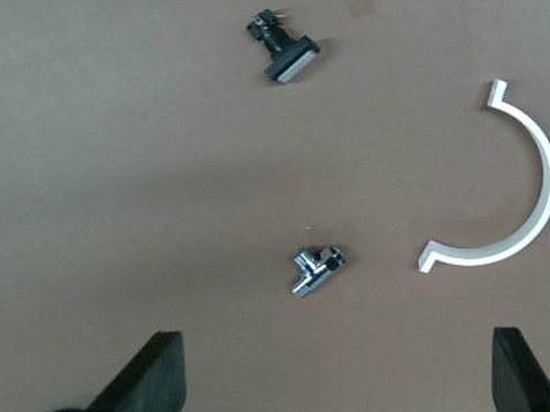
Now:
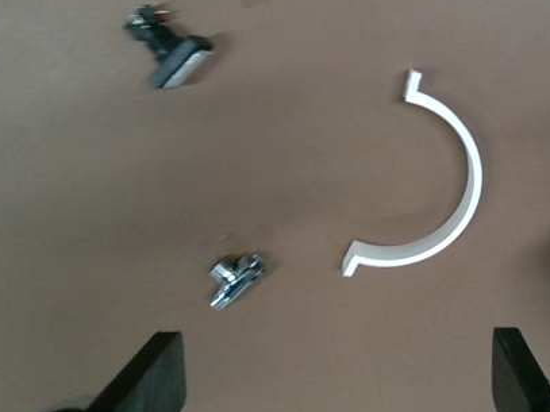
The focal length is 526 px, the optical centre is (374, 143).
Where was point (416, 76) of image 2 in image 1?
[502, 85]
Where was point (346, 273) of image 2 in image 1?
[422, 269]
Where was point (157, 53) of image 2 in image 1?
[273, 51]
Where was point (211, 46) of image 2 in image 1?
[319, 49]
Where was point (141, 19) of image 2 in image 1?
[261, 21]
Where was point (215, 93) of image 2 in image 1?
[317, 92]
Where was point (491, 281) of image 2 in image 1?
out of view
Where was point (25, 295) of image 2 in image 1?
[120, 269]
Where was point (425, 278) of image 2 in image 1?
[495, 284]
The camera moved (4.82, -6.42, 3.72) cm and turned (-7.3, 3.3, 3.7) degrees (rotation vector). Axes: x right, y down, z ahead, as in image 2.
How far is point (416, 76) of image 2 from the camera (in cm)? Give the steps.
Same point in image 1: (502, 85)
Lens distortion: small
Corrected for the turn = (502, 85) rotated by (7.3, -3.3, -3.7) degrees = (467, 10)
Disparity in y = 10 - 76 = -66 px
Pixels from centre = 10 - 143 = -133 px
Depth = (focal length * move down - pixels from centre * move ahead) / disparity = (526 * (-6.42) - (-133) * 3.72) / (-66) = (-3376.92 - (-494.76)) / (-66) = -2882.16 / (-66) = 43.7 cm
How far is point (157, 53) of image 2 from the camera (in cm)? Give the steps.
Same point in image 1: (273, 51)
Lens distortion: small
Corrected for the turn = (273, 51) rotated by (7.3, -3.3, -3.7) degrees = (229, -14)
Disparity in x = 229 - 157 = 72 px
Pixels from centre = 229 - 374 = -145 px
Depth = (focal length * move right - pixels from centre * move ahead) / disparity = (526 * 4.82 - (-145) * 3.72) / 72 = (2535.32 - (-539.4)) / 72 = 3074.72 / 72 = 42.7 cm
